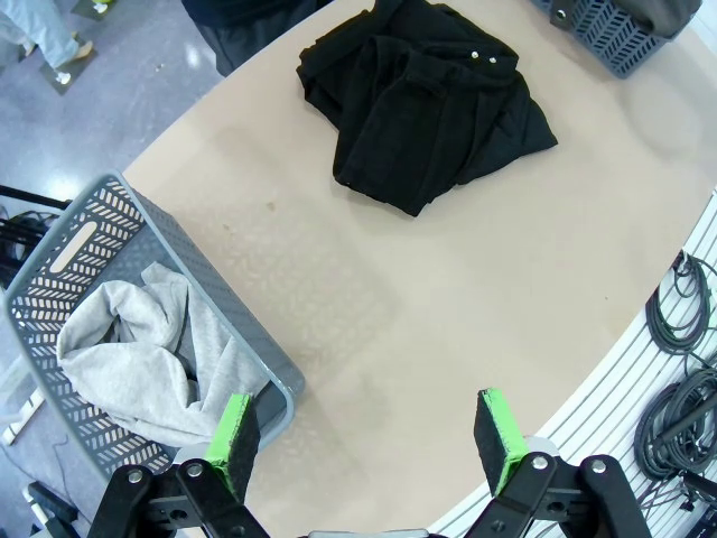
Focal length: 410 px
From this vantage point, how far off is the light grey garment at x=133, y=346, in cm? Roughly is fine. 37 centimetres.
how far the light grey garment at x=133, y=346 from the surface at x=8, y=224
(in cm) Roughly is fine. 171 centimetres.
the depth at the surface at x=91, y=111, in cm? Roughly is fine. 147 centimetres.
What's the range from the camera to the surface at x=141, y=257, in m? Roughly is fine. 0.46 metres.
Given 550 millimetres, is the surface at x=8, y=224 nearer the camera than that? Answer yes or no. No.
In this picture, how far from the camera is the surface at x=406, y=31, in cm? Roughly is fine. 41 centimetres.
